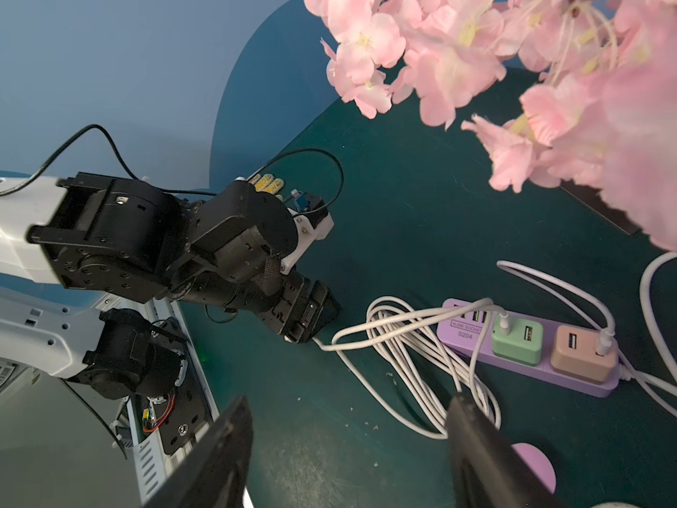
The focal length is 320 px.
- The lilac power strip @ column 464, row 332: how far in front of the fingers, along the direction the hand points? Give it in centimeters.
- The lilac power strip @ column 464, row 332 is 21.0 cm ahead.
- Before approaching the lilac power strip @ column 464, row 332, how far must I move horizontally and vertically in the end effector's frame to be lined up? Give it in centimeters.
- Move 12.8 cm to the right and 15.9 cm down.
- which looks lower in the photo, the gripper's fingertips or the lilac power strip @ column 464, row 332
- In the photo, the gripper's fingertips appear lower than the lilac power strip @ column 464, row 332.
